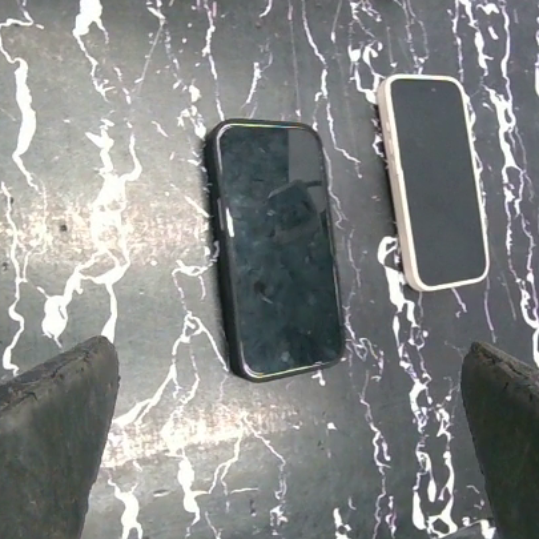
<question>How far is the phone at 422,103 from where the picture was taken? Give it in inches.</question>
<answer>16.0 inches or so.</answer>
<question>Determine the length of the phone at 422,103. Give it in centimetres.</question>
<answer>Estimated 15.1 centimetres.</answer>
